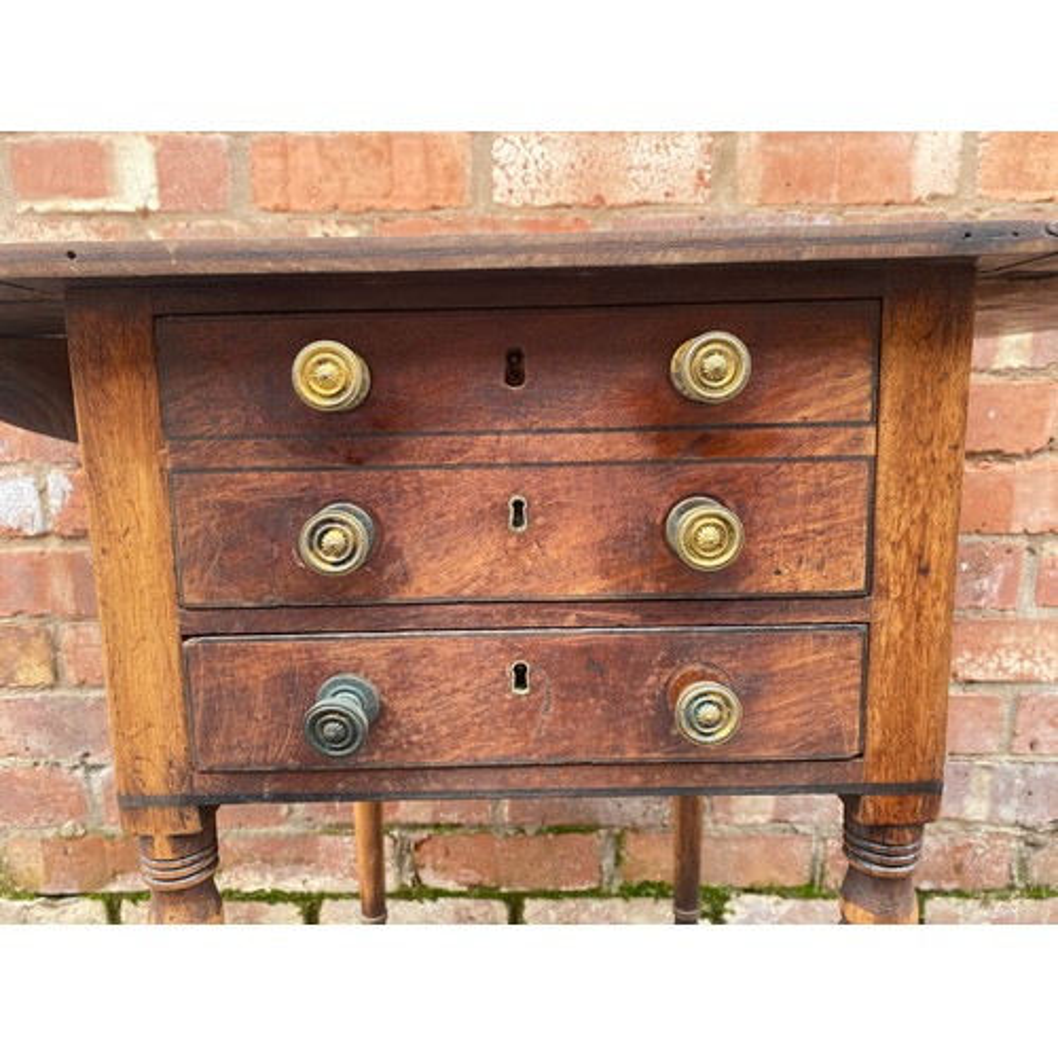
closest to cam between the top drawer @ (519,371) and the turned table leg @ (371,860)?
The top drawer, it seems.
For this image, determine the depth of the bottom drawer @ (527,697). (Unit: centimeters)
About 73.0 centimeters.
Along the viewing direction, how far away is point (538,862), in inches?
The depth is 48.6 inches.
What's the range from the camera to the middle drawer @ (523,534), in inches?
Roughly 28.1 inches from the viewpoint.
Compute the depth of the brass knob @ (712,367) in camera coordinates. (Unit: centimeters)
I'd estimate 66.7 centimeters.
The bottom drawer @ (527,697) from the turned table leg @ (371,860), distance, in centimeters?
The distance is about 40.3 centimeters.
